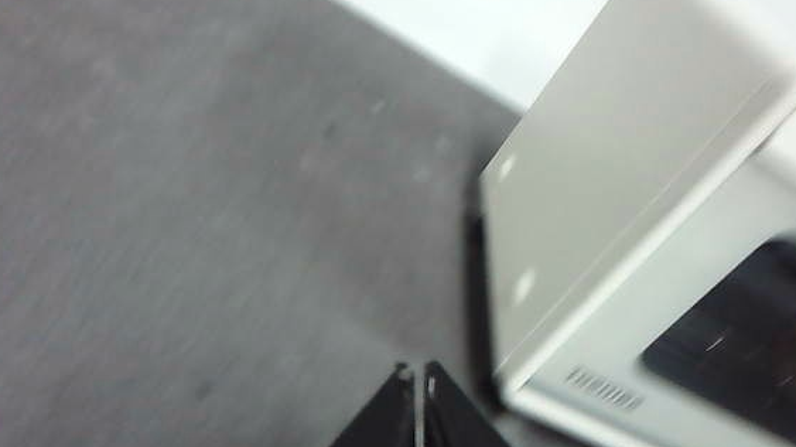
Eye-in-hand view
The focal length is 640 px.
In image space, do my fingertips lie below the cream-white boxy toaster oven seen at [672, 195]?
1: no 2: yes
2
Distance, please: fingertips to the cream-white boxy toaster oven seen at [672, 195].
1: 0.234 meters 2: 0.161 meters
2
